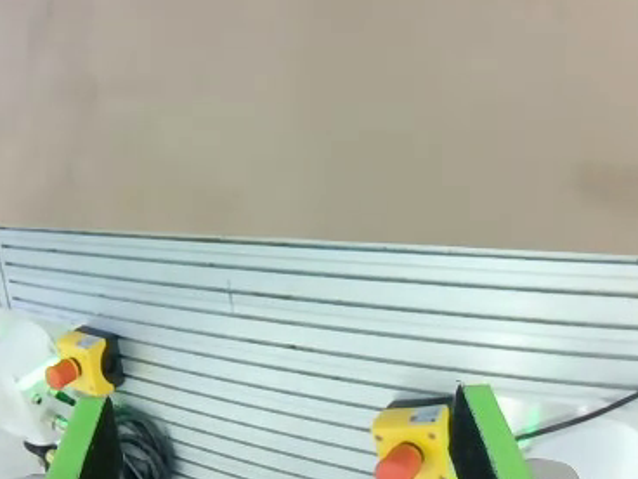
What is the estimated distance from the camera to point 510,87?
15.00 inches

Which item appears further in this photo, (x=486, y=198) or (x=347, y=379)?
(x=347, y=379)

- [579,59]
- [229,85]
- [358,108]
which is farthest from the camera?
[229,85]

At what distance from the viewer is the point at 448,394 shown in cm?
62.1

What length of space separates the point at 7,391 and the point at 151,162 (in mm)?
513

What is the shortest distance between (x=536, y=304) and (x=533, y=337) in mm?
33

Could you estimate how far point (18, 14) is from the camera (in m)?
0.576

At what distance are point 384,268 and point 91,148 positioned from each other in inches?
12.17

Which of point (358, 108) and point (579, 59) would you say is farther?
point (358, 108)

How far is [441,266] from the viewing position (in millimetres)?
589

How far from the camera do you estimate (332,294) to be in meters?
0.657

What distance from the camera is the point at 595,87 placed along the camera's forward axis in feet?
1.165

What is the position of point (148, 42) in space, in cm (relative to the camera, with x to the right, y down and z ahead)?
(-14.4, -16.8, 50.6)

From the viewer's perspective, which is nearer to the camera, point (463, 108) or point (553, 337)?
point (463, 108)

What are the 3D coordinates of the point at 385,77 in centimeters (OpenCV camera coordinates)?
(4.6, -11.0, 41.9)

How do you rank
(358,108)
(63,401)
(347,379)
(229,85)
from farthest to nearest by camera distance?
(63,401) > (347,379) > (229,85) > (358,108)

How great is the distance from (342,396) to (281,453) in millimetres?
138

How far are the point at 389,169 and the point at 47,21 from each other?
0.377 metres

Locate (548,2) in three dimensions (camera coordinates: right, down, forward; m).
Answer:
(0.144, -0.144, 0.353)

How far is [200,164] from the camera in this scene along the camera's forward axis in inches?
20.32

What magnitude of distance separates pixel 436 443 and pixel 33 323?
66.3 cm

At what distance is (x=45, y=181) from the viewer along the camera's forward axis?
2.039 feet

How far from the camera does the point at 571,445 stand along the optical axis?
0.525 m
